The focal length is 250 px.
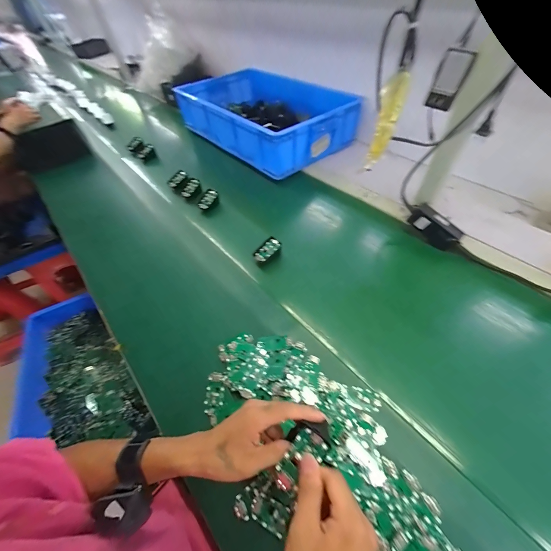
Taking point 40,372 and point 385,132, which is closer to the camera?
point 385,132

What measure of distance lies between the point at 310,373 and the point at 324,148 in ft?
2.500

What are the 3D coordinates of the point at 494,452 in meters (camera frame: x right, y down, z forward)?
(0.563, 0.456, 0.635)

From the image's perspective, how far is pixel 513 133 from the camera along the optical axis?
0.534 m

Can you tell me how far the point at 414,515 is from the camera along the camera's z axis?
31.8 cm

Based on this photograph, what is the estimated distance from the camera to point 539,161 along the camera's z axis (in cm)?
55.2

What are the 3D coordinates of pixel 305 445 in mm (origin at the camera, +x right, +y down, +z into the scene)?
(32, 183, 266)

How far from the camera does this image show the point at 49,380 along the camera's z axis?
786mm

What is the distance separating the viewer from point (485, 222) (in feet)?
2.315

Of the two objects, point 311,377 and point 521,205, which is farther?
point 521,205

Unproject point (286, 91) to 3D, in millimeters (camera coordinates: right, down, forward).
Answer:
(55, -952, 1278)

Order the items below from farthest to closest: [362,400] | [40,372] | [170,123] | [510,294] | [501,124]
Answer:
[170,123] > [40,372] > [510,294] > [501,124] > [362,400]

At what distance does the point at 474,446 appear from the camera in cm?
67.1

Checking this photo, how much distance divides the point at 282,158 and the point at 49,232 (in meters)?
0.998

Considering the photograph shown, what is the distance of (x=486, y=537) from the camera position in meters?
0.320

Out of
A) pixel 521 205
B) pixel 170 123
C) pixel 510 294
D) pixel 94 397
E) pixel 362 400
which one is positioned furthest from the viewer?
pixel 170 123

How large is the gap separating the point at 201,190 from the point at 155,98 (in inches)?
39.84

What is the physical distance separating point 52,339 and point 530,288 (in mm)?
1408

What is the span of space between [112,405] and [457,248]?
101.2 cm

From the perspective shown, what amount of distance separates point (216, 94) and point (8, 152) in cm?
98.4

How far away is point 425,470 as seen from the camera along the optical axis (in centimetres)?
36.6

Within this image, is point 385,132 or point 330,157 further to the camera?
point 330,157

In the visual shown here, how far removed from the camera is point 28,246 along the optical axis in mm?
991
